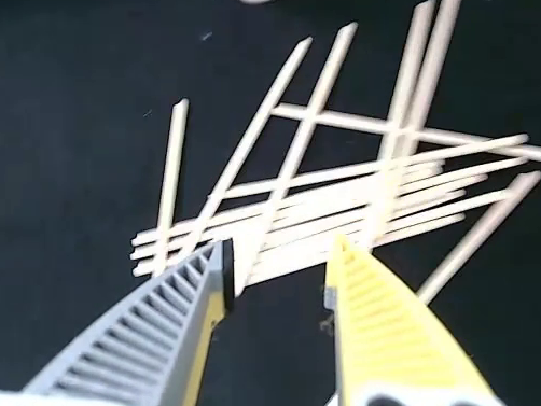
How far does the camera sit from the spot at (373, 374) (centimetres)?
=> 8.6
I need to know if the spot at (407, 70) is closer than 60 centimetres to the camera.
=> yes
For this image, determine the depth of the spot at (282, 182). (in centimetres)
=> 30.1
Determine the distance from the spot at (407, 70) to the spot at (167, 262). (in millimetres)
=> 194
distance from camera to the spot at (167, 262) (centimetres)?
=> 28.6
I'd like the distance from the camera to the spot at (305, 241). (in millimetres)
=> 288
